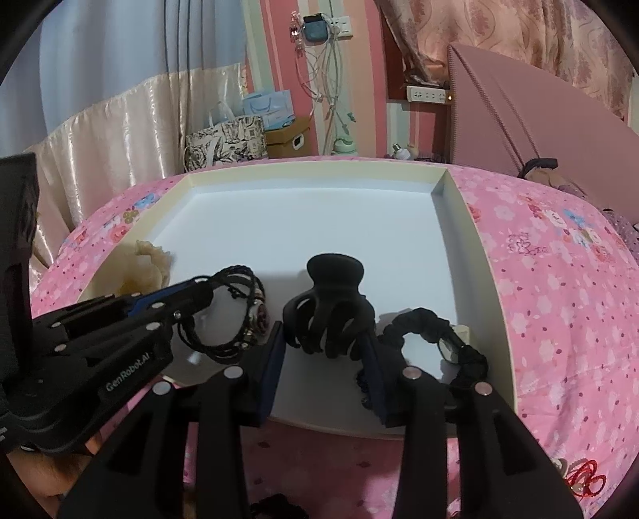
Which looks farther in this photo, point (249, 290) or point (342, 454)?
point (249, 290)

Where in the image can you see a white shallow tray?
(312, 168)

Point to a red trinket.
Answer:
(587, 475)

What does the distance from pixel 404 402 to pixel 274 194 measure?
25.9 cm

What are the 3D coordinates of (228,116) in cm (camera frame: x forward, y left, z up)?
(67.2, 30.3, 48.0)

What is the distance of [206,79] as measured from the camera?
608mm

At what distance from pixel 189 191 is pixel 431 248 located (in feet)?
1.017

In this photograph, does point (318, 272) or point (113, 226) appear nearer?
point (318, 272)

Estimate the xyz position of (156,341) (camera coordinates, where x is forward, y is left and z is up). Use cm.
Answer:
(8.3, 6.8, -3.3)

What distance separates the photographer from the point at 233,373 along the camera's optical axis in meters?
0.073

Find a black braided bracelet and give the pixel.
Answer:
(240, 315)

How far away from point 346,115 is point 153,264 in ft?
2.972

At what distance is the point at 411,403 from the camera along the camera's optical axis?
6.1cm

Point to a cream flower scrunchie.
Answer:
(148, 260)

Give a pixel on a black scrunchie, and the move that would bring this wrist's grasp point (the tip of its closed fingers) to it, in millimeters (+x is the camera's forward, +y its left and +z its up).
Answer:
(435, 331), offset (-2, -66, -4)

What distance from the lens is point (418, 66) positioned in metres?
0.627

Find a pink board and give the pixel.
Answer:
(519,120)

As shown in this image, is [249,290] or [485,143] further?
[485,143]

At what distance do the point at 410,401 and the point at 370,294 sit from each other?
10.4 cm

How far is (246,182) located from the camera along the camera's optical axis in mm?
289

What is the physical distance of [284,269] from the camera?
191mm

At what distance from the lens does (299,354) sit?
13.8 centimetres

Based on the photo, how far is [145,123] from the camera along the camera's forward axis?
0.407 metres
